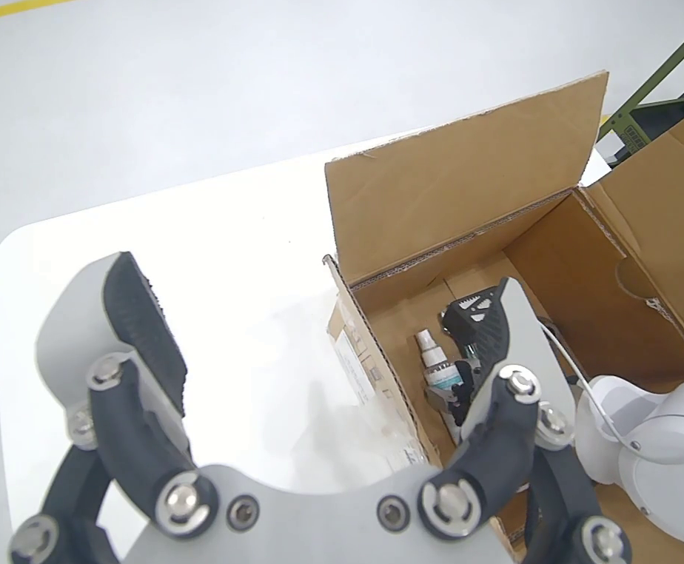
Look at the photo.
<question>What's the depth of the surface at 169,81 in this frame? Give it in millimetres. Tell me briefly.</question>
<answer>Relative to the camera, the surface at 169,81 sits at a depth of 1354 millimetres.</answer>
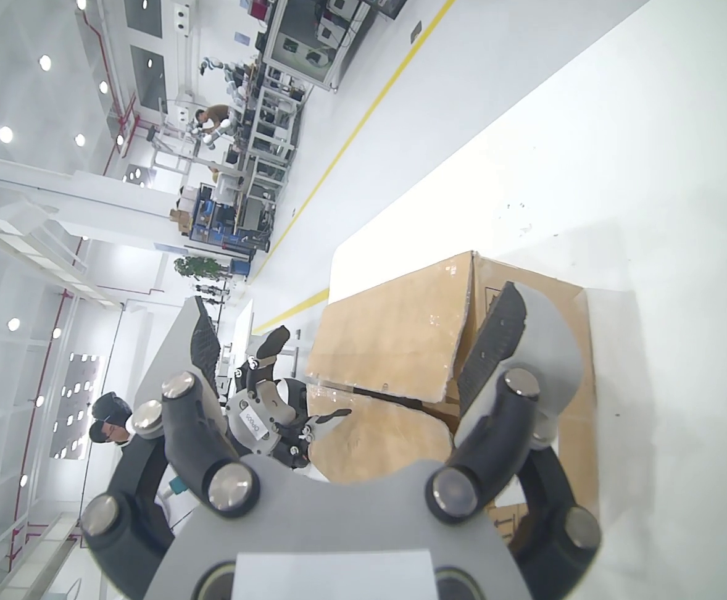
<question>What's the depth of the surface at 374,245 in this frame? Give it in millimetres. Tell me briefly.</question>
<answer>Relative to the camera, the surface at 374,245 sits at a depth of 716 millimetres.</answer>
